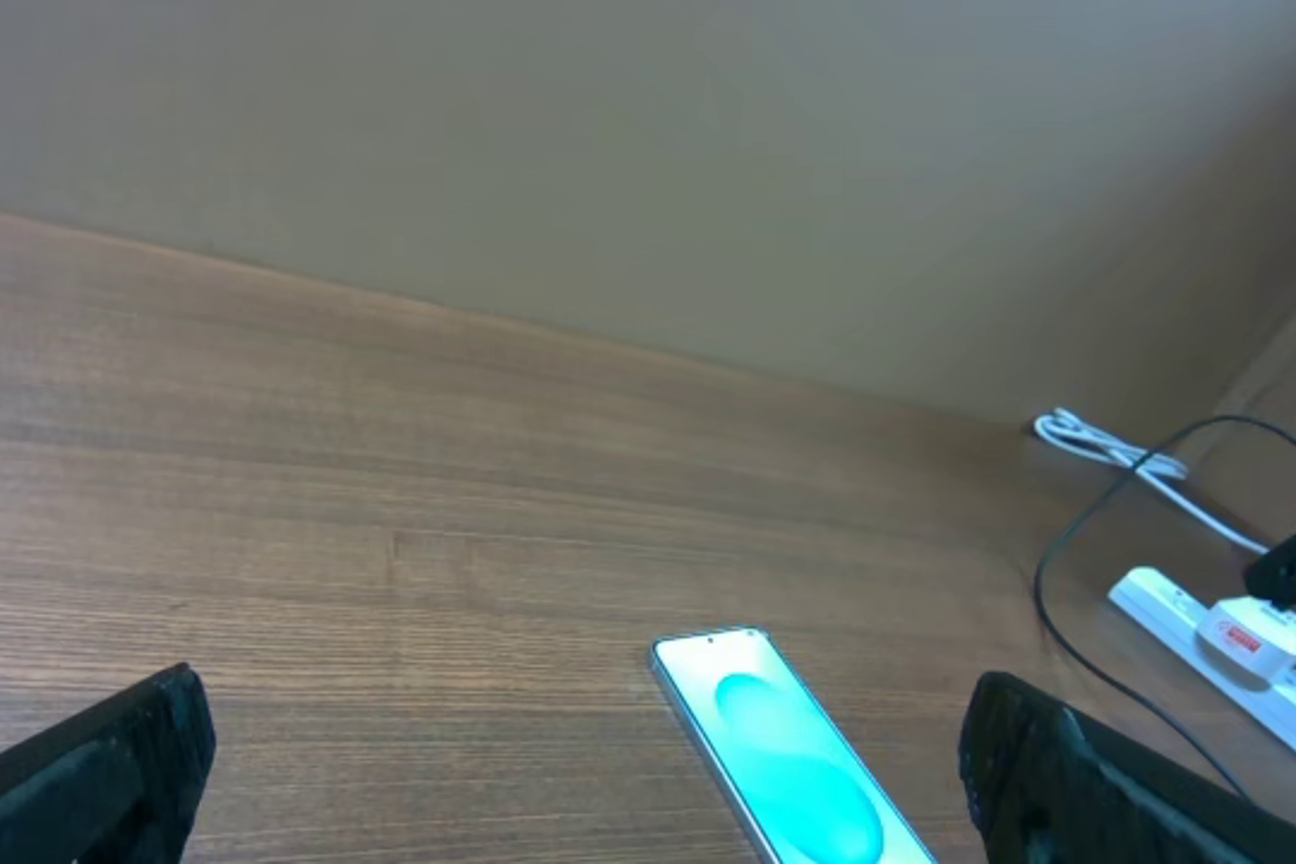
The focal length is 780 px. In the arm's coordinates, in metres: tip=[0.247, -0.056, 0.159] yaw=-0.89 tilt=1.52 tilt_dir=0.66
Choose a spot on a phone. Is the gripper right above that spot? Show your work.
Phone: pixel (778, 764)
Going straight down, the gripper lands: below the image
Error right in the image ≈ 0.139 m
Error up in the image ≈ 0.148 m
Image right, in the arm's axes = (cos(yaw), sin(yaw)) = (cos(-0.89), sin(-0.89)) = (0.629, -0.777)
Image up, in the arm's axes = (-sin(yaw), cos(yaw)) = (0.777, 0.629)
Move = error right · image right + error up · image up = 0.139 · (0.629, -0.777) + 0.148 · (0.777, 0.629) = (0.202, -0.015) m
Goal = tip + move = (0.247, -0.056) + (0.202, -0.015) = (0.449, -0.071) m
Distance to move = √(0.202² + (-0.015)²) = 0.203 m
Lined up (within 0.02 m)? 0.203 ≥ 0.02, so no
